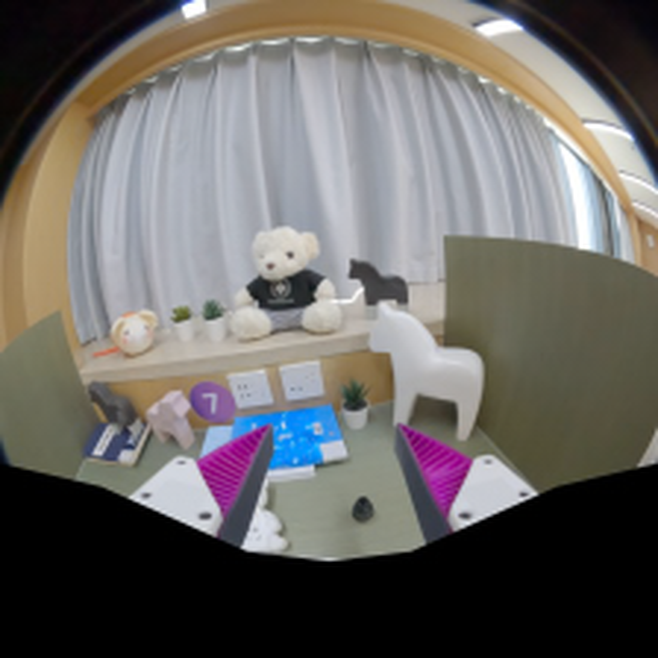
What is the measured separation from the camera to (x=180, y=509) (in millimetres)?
60

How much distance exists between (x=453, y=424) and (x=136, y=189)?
4.155 ft

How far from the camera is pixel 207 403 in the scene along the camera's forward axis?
536 millimetres

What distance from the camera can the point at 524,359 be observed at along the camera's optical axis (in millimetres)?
321

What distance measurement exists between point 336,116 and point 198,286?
86.1cm

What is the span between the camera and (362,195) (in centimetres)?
90.3

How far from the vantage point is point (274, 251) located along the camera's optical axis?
529 mm

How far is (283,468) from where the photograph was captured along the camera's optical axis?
42.1 centimetres

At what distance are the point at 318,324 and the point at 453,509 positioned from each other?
0.485 meters

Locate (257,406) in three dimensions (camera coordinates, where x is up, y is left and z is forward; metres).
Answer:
(-0.180, 0.166, 0.555)

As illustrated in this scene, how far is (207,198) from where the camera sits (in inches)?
32.14

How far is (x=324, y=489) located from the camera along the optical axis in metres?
0.388

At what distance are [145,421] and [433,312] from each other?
2.717 ft

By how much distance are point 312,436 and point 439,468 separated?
16.77 inches

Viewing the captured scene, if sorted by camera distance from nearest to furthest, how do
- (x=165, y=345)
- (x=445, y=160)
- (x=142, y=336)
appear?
(x=142, y=336)
(x=165, y=345)
(x=445, y=160)

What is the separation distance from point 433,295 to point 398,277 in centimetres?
32.8

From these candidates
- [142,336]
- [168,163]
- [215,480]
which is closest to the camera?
[215,480]

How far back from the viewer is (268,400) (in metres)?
0.550

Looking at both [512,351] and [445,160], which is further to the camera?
[445,160]

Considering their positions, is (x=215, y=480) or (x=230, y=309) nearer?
(x=215, y=480)

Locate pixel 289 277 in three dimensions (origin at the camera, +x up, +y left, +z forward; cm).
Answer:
(11.3, 9.0, 56.4)

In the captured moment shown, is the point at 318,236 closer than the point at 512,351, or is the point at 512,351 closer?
the point at 512,351

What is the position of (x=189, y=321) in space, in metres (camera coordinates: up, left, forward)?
(0.017, 0.373, 0.613)
